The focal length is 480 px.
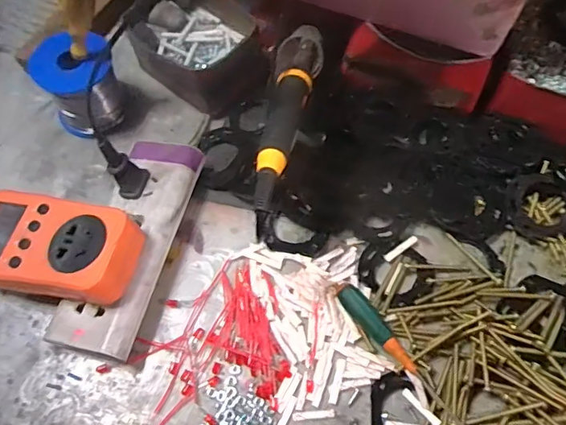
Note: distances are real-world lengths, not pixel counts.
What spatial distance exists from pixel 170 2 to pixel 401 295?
0.34 metres

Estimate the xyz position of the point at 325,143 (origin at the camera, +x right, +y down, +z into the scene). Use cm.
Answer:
(3.6, -5.9, 41.2)

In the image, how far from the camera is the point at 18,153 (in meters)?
0.42

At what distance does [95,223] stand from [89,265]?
3.1cm

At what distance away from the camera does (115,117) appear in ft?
1.43

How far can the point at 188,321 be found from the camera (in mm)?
358

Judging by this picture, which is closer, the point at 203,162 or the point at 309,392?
the point at 309,392

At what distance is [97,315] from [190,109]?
209mm

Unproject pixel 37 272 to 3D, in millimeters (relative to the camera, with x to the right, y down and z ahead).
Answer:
(-159, 39, 311)

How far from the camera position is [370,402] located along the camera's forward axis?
334 millimetres

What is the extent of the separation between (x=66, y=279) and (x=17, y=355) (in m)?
0.09

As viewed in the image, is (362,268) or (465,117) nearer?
(362,268)

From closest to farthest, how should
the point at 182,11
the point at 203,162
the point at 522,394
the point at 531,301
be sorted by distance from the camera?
1. the point at 522,394
2. the point at 531,301
3. the point at 203,162
4. the point at 182,11

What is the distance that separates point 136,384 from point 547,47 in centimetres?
43.9

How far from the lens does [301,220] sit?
0.40 m

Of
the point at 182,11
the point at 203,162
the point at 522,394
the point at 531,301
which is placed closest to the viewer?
the point at 522,394

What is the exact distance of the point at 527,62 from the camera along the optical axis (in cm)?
41.4

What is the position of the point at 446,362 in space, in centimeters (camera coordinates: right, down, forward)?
(11.7, 10.7, 34.4)

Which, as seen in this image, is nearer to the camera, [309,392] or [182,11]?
[309,392]

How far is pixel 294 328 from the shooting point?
35.4cm

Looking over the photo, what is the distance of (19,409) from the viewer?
0.33 m

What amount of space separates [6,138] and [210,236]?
0.669ft

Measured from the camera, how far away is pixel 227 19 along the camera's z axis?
45.8 centimetres
